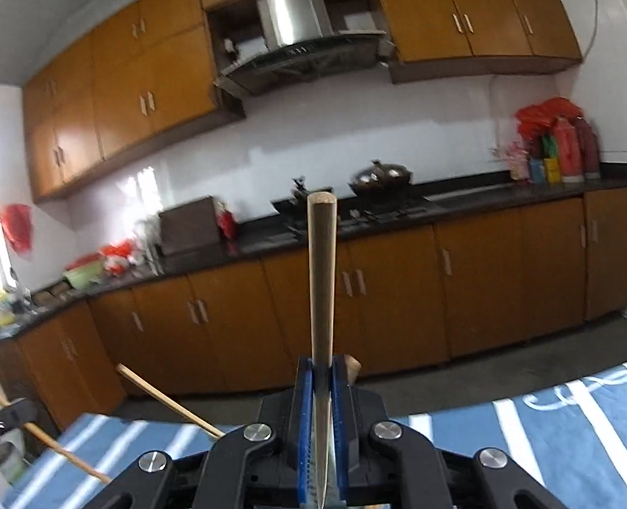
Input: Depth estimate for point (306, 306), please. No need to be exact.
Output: About 1.50 meters.
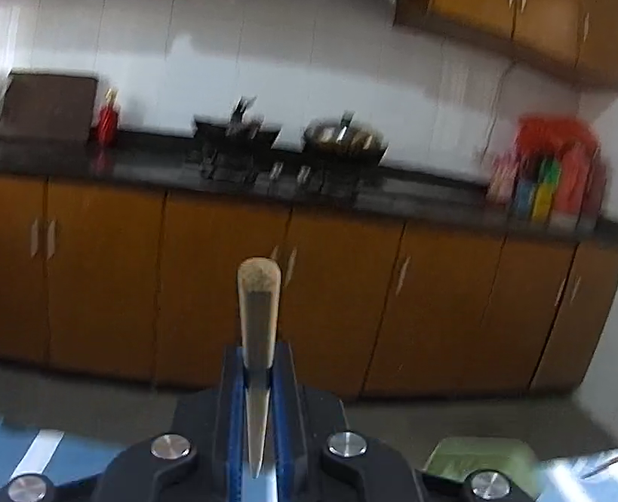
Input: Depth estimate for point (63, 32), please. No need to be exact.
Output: About 1.59 meters.
